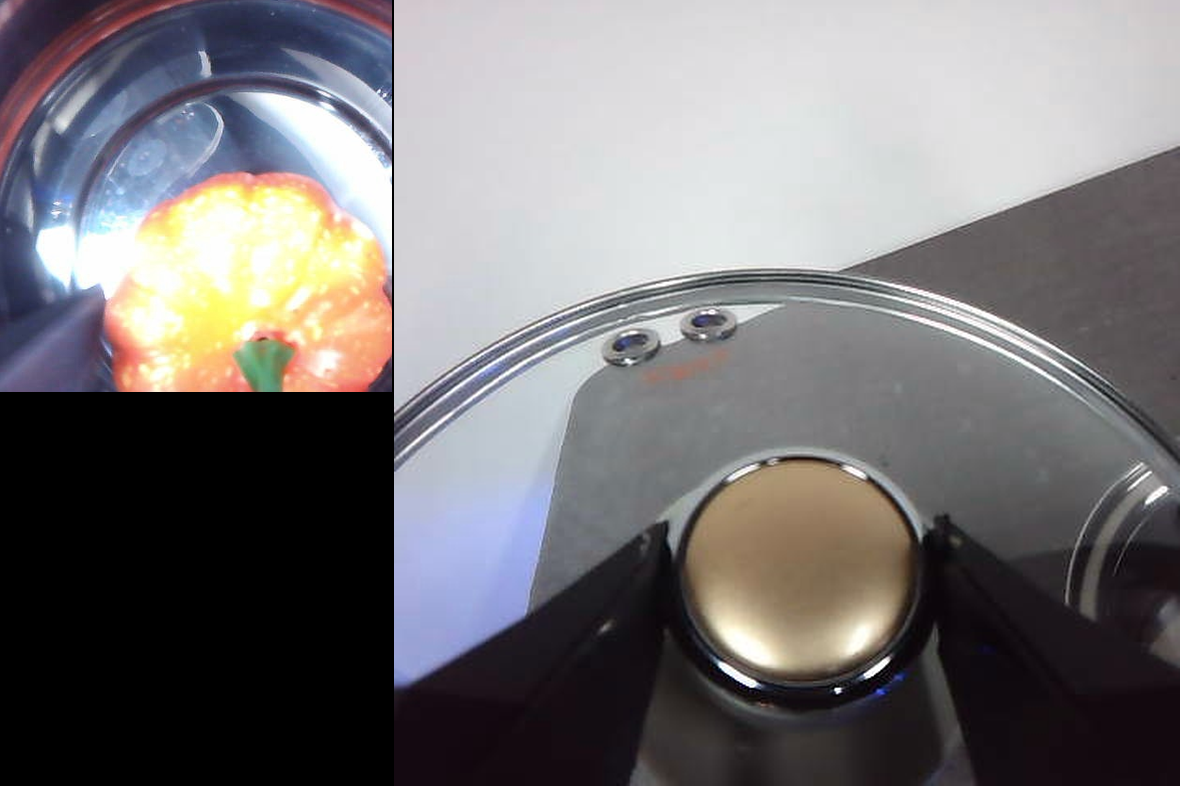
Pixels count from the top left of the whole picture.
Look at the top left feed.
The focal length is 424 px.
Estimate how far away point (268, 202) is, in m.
0.102
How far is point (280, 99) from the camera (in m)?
0.174
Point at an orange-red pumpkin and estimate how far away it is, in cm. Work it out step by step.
Pixel: (250, 253)
Opposite edges: (107, 302), (389, 302)
Apparent span = 389 - 107 = 282 px
Real span ~ 6.6 cm
Distance = focal length * real span / apparent span = 424 * 6.6 / 282 = 9.9 cm
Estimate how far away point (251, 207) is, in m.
0.102
